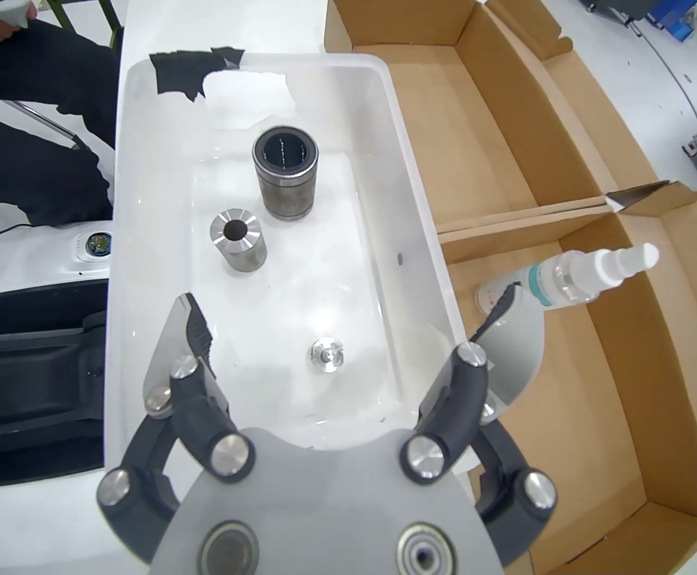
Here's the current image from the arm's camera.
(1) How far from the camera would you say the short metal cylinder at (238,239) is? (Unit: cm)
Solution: 21.0 cm.
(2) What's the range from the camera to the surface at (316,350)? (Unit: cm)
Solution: 22.4 cm.
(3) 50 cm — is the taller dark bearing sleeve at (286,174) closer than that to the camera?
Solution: Yes.
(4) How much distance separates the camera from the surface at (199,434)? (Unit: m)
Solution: 0.065 m.
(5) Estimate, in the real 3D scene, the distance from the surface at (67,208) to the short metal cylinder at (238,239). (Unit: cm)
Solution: 48.8 cm.
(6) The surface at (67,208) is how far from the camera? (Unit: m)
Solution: 0.446 m.
